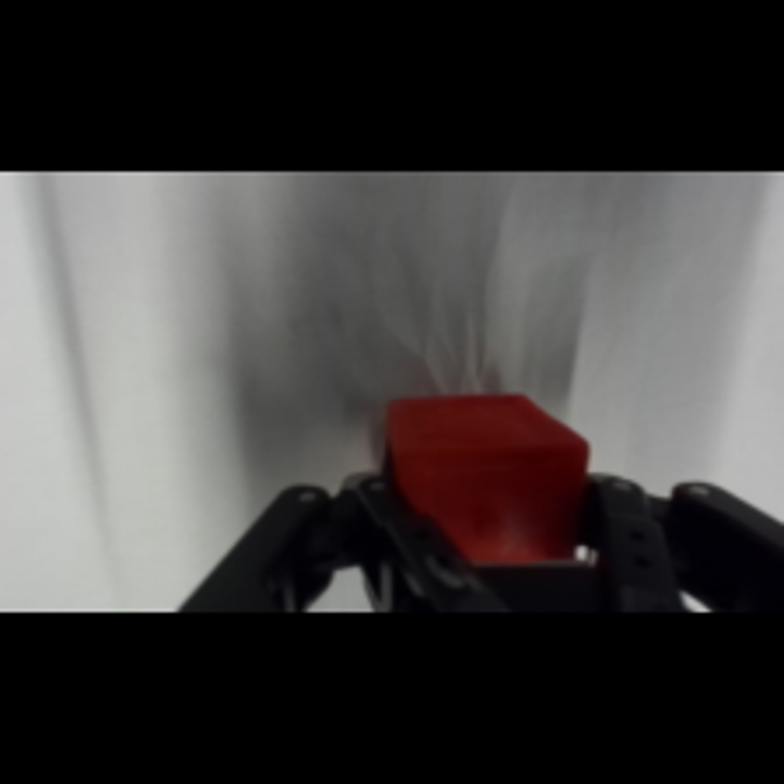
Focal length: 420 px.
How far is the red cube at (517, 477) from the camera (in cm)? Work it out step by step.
Physical span ≈ 5.5 cm
Endpoints: (390, 477), (586, 477)
Span in pixels = 586 − 390 = 196 px
Depth = focal length × physical span ÷ span in pixels = 420 × 5.5 ÷ 196 = 11.8 cm
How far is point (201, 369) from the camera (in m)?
0.173
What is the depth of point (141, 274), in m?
0.163
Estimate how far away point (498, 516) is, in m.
0.119
